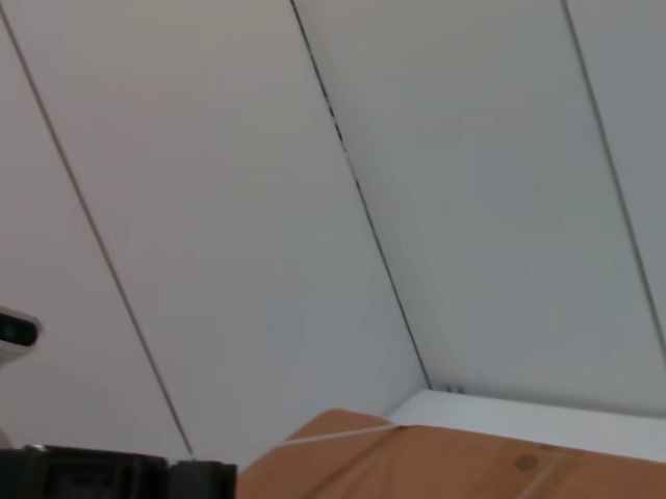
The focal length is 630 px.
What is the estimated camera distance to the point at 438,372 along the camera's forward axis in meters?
1.08

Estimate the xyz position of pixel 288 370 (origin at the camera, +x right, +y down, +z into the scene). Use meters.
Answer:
(-0.078, 0.182, 0.958)

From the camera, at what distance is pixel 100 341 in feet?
2.64

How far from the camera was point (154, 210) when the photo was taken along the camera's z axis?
853 mm

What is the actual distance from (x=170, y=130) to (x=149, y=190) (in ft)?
0.30

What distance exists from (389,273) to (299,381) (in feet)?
0.80

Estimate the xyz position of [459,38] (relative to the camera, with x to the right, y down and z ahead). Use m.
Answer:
(0.146, -0.260, 0.777)

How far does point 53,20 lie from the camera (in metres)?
0.79

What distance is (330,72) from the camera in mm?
990

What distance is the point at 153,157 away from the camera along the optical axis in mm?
856

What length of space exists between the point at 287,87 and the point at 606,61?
1.603ft

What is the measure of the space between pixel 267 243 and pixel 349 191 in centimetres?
17.6

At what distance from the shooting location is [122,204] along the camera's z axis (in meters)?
0.83

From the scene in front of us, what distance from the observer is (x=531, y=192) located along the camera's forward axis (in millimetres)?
781

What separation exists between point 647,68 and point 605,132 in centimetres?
8.1

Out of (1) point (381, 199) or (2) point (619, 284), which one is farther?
(1) point (381, 199)

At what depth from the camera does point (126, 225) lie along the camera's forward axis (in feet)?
2.73

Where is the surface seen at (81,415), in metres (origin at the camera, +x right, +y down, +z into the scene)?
(-0.320, 0.204, 0.789)

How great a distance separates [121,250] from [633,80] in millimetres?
631
